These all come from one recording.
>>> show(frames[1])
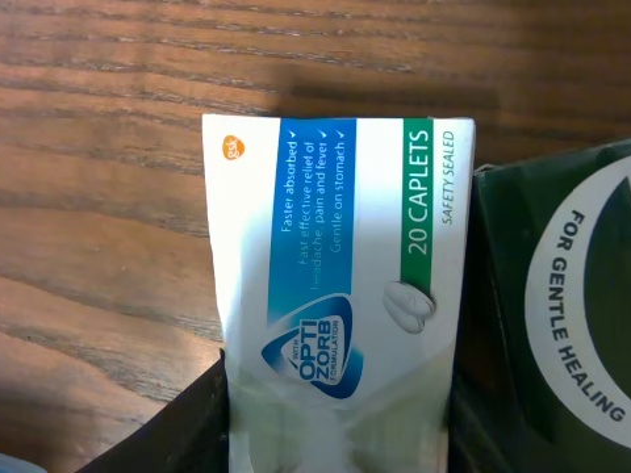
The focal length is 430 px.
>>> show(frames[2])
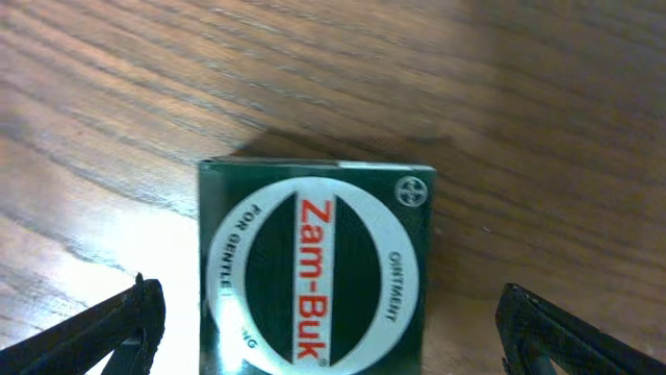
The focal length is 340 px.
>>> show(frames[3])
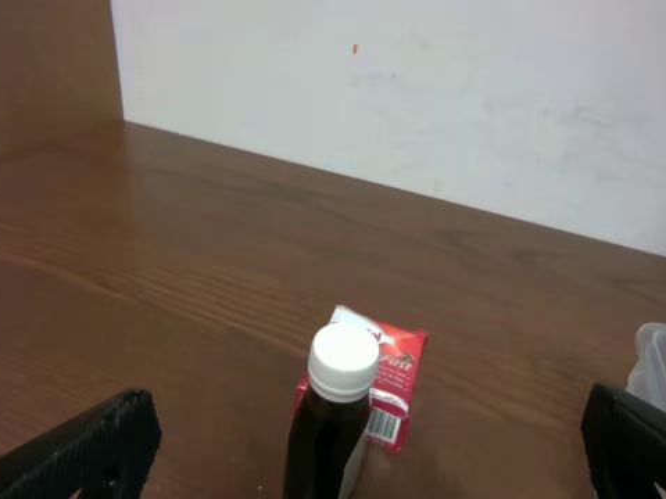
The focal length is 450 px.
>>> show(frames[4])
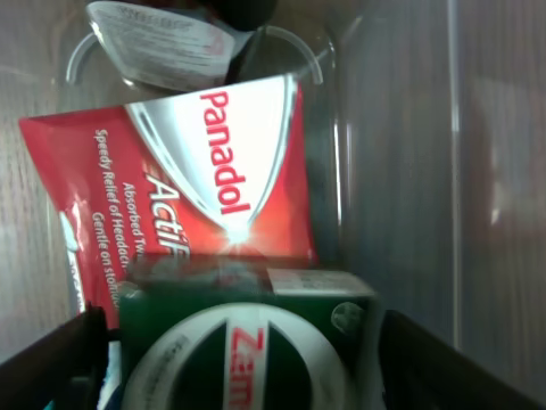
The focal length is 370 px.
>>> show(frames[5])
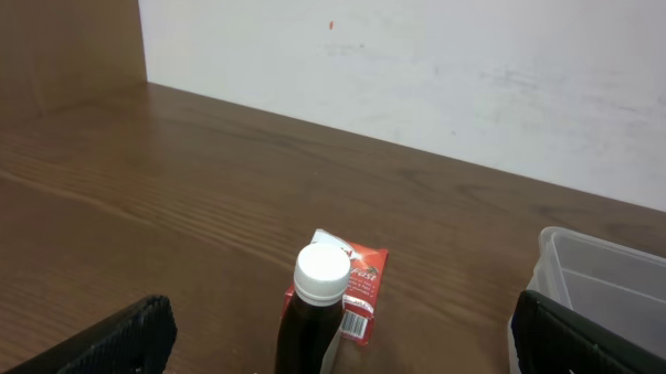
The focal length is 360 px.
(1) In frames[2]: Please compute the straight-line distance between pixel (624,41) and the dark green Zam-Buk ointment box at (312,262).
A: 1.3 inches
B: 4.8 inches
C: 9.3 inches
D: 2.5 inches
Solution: B: 4.8 inches
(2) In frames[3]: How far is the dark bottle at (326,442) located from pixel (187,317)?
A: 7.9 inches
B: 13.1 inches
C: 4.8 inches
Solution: A: 7.9 inches
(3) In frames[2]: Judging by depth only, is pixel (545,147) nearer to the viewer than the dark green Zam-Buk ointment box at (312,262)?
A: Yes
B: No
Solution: B: No
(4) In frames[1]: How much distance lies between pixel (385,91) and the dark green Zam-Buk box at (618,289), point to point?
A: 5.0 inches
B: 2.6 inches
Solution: B: 2.6 inches
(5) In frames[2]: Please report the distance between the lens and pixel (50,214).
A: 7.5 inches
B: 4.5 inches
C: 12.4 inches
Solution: B: 4.5 inches
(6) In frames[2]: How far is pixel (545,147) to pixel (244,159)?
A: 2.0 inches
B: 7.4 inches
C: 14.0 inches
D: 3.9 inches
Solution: D: 3.9 inches
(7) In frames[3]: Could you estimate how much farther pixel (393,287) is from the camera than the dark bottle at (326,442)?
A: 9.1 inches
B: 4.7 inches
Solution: A: 9.1 inches
